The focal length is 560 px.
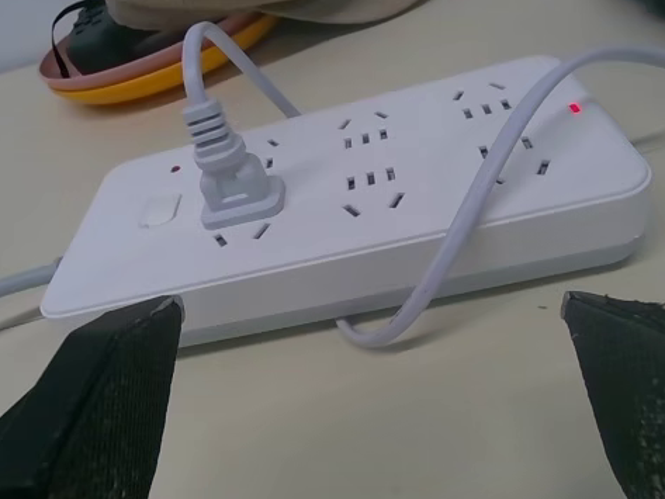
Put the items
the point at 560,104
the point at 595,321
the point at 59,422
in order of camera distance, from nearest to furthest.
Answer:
the point at 59,422 < the point at 595,321 < the point at 560,104

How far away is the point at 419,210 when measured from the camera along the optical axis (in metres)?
0.160

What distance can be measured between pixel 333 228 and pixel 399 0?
9.66 inches

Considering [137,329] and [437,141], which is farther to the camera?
[437,141]

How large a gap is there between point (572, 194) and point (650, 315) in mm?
77

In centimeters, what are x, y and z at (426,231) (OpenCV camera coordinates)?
(2.6, -0.5, 15.3)

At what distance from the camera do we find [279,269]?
160 mm

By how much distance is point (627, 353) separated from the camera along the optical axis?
7.9 centimetres

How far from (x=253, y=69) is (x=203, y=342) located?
4.89 inches

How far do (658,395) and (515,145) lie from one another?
100mm

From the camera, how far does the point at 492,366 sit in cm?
14.9

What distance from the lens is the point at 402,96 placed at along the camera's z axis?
8.33 inches

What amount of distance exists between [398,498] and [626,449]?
0.196 feet

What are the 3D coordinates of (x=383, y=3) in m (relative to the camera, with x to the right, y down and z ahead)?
(0.032, -0.155, 0.352)

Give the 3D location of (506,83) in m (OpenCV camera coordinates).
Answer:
(0.062, -0.059, 0.197)

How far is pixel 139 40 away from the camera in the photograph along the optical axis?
36.5cm

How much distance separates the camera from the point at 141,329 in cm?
8.0

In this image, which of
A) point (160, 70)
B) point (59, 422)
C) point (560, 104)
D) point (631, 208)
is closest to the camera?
point (59, 422)

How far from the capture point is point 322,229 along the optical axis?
16.7cm

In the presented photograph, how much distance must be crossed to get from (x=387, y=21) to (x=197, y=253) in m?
0.250

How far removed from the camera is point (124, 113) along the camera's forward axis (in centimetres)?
36.9

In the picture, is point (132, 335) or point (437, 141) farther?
point (437, 141)

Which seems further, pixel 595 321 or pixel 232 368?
pixel 232 368
